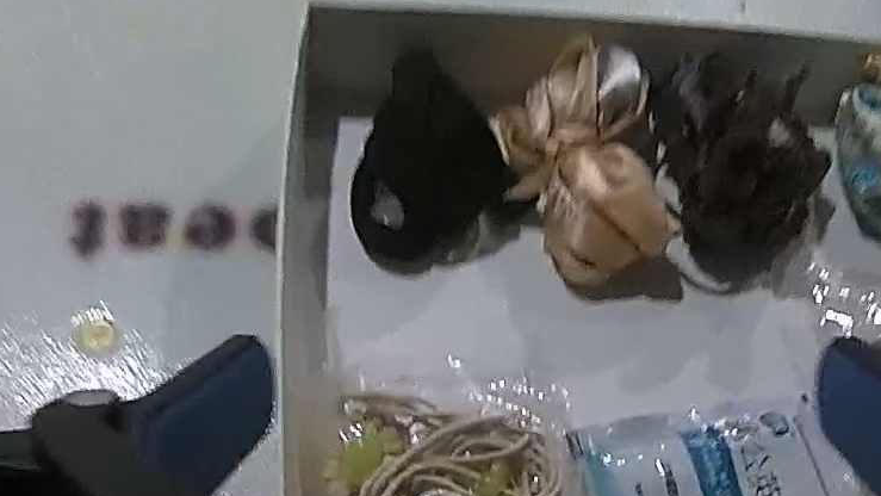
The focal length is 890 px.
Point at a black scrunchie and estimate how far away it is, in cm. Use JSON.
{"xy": [430, 172], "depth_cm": 32.2}
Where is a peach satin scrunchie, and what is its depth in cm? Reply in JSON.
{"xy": [603, 215], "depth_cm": 32.8}
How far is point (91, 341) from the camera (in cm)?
28.0
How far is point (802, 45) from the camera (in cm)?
40.2
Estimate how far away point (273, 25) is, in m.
0.401
